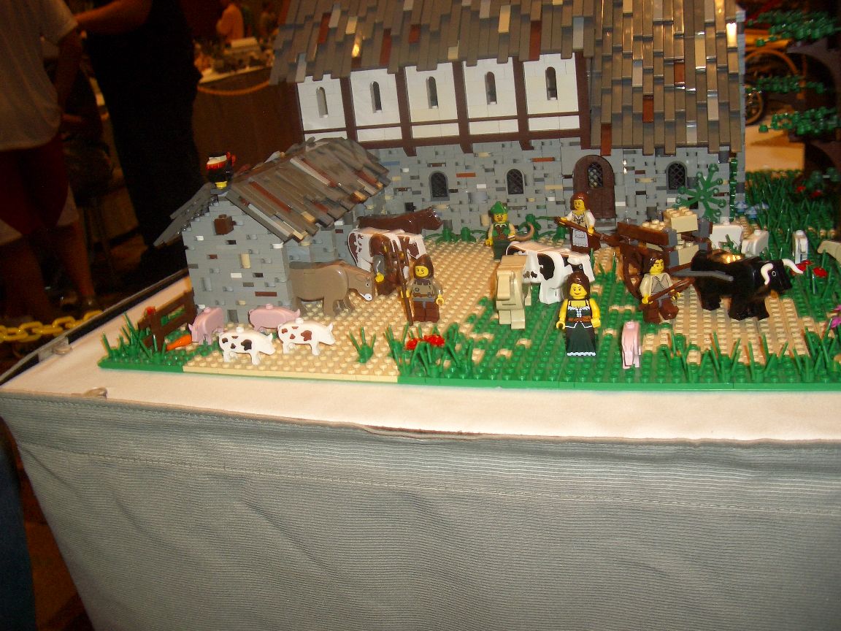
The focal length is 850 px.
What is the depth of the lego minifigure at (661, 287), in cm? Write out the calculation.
Opposite edges: (656, 258), (666, 320)
Physical size ≈ 3.6 cm
Size in pixels = √((666 - 656)² + (320 - 258)²) = 63 px
Depth = focal length × physical size / size in pixels = 850 × 3.6 / 63 = 48.6 cm
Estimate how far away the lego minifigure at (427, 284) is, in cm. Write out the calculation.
Opposite edges: (423, 254), (430, 322)
Physical size ≈ 4.3 cm
Size in pixels = √((430 - 423)² + (322 - 254)²) = 68 px
Depth = focal length × physical size / size in pixels = 850 × 4.3 / 68 = 53.8 cm
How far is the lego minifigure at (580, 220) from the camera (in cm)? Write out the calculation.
Opposite edges: (572, 195), (589, 255)
Physical size ≈ 4.7 cm
Size in pixels = √((589 - 572)² + (255 - 195)²) = 62 px
Depth = focal length × physical size / size in pixels = 850 × 4.7 / 62 = 64.4 cm
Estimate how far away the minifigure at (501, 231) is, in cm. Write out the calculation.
Opposite edges: (503, 203), (495, 260)
Physical size ≈ 4.3 cm
Size in pixels = √((503 - 495)² + (260 - 203)²) = 58 px
Depth = focal length × physical size / size in pixels = 850 × 4.3 / 58 = 63.0 cm
